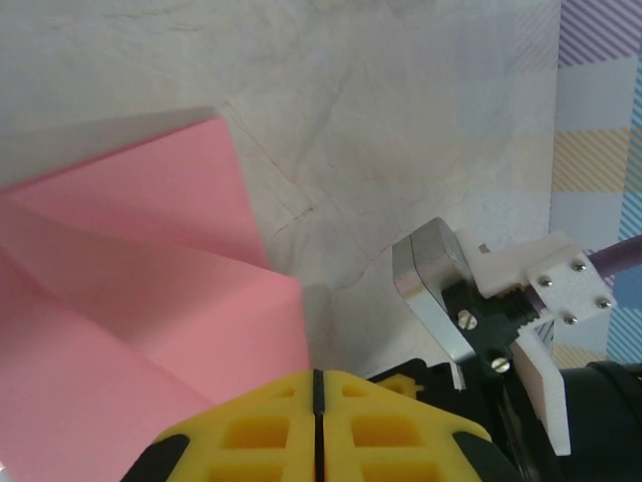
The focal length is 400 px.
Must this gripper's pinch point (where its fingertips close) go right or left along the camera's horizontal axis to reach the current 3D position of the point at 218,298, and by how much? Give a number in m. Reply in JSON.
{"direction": "left", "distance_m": 0.035}

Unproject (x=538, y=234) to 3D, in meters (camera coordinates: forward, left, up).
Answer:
(0.505, -0.288, 0.010)

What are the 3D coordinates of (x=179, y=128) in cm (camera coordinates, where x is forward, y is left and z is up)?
(12.2, 4.2, 3.5)

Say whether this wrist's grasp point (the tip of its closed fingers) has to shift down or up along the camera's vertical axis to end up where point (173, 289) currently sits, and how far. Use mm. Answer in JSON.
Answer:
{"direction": "up", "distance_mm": 20}

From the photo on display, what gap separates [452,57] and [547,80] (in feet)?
0.892

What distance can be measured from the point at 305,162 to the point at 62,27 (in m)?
0.093

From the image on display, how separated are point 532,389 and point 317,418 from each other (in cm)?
10.8

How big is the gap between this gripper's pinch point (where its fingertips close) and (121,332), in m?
0.063

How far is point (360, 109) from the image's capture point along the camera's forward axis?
0.627ft

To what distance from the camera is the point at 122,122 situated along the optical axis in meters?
0.109

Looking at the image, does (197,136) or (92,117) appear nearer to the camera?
(92,117)

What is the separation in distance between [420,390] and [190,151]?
13.3cm

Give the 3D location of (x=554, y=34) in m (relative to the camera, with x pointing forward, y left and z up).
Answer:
(0.461, -0.283, 0.245)

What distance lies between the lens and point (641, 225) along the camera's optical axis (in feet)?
1.796

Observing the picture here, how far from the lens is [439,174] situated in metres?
0.265

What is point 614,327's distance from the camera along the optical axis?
60.8 centimetres

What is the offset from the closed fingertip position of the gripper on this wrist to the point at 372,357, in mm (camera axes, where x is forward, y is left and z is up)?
(133, -32, -31)

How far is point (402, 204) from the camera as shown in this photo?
0.232 meters

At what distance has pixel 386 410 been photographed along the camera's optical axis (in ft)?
0.229

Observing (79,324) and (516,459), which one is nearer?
(79,324)

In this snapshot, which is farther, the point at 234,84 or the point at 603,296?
the point at 234,84

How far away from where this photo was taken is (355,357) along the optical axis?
0.213 meters

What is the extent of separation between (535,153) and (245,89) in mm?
421

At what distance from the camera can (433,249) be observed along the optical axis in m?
0.134

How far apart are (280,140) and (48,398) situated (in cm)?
11.2
